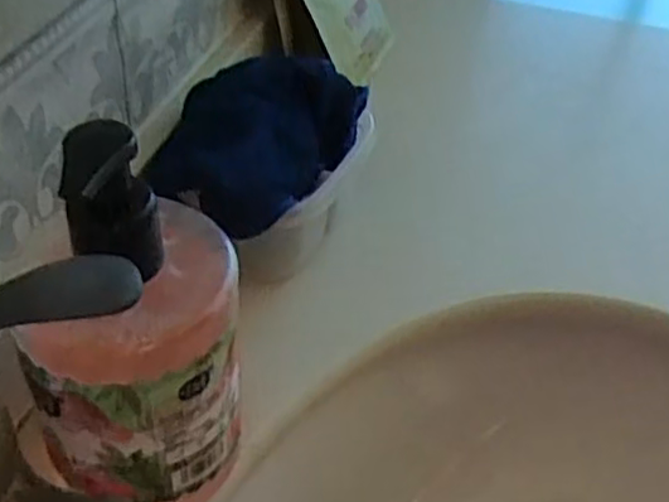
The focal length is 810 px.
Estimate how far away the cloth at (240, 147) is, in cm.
43.4
